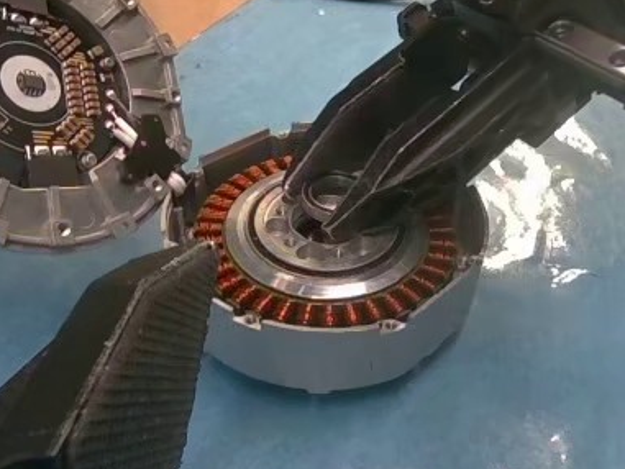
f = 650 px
deeper object, the point at 253,441 vs the point at 355,43:
The point at 355,43.
3D dist the point at 376,312 to the point at 253,441:
45mm.
camera range to the point at 342,307:
170mm.
the point at 276,346 depth value:
163mm.
the point at 87,105 z distance from camera:
186mm.
the point at 376,312 camera range:
169mm.
distance from camera to the point at 409,355:
172mm.
the point at 355,43 / the point at 276,346 distance:
238mm.
